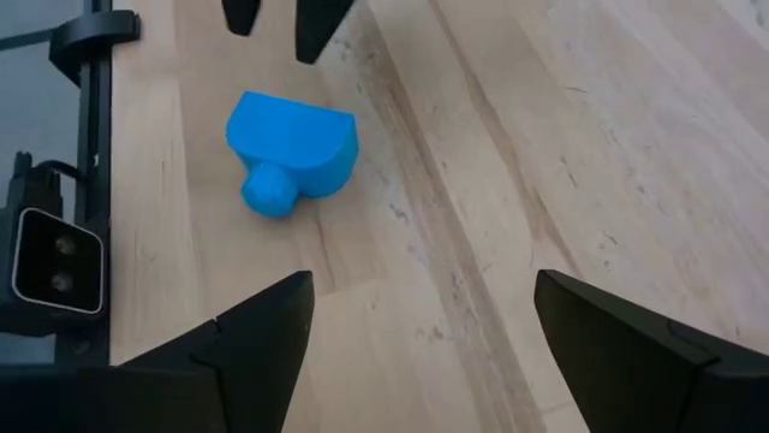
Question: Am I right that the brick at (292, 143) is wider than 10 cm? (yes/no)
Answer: No.

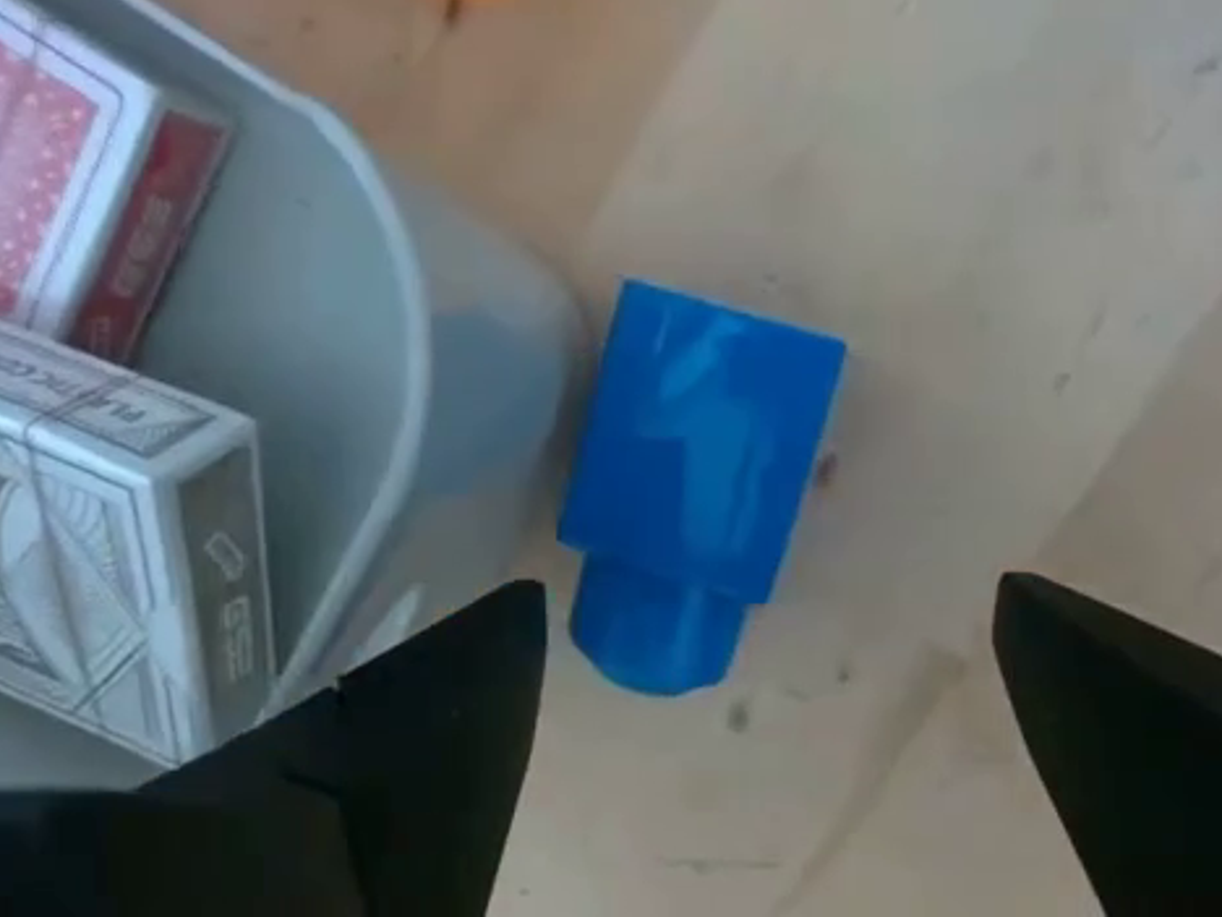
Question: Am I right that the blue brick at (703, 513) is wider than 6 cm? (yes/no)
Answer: No.

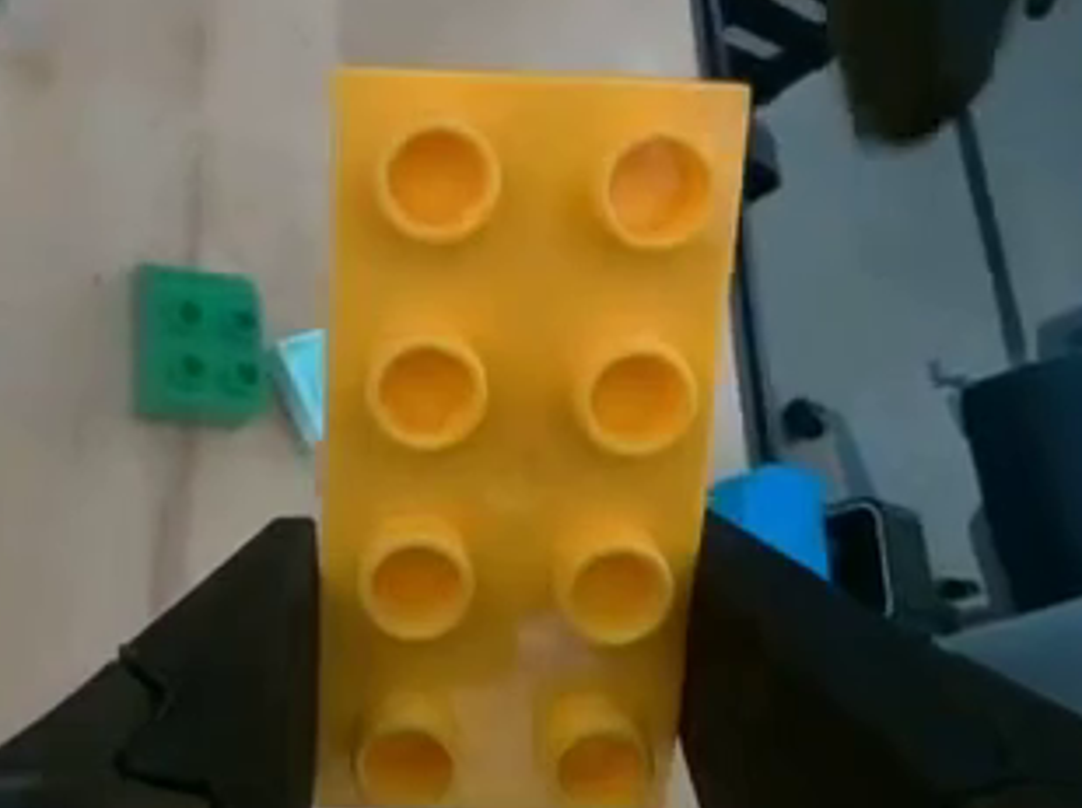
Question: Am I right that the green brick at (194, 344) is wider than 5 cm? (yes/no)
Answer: No.

